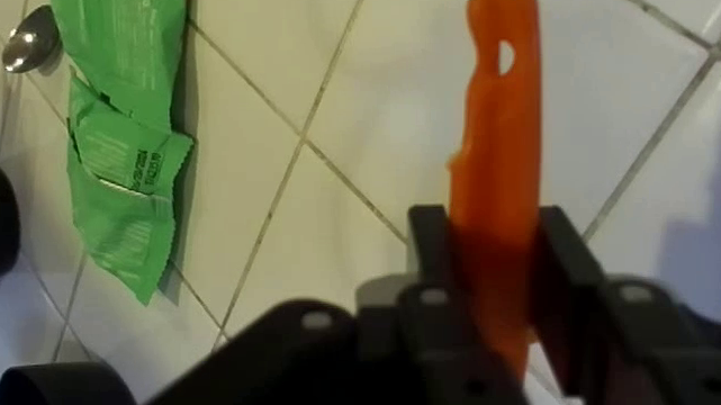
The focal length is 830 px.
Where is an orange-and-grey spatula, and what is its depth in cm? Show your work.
Location: (503, 161)
Endpoints: (450, 184), (539, 187)
Size in the image = √((539 − 450)² + (187 − 184)²) = 89 px
Real size ≈ 1.7 cm
Distance from the camera = focal length × real size / size in the image = 830 × 1.7 / 89 = 15.9 cm
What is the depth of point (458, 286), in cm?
14.3
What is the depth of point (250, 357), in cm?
11.1
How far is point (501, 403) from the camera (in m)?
0.095
